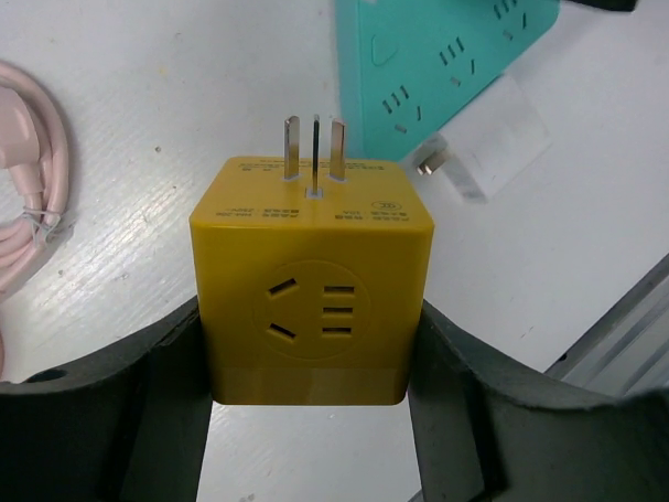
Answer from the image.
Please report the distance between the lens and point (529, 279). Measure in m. Point (529, 279) appears at a camera distance of 0.298 meters.
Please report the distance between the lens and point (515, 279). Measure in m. Point (515, 279) appears at a camera distance of 0.296 meters.
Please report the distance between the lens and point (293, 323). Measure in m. Point (293, 323) appears at a camera distance of 0.111 meters.
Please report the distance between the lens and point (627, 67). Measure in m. Point (627, 67) appears at a camera distance of 0.295 meters.
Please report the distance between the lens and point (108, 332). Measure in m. Point (108, 332) appears at a camera distance of 0.248 meters.
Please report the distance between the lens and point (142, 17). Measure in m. Point (142, 17) appears at a camera distance of 0.234 meters.
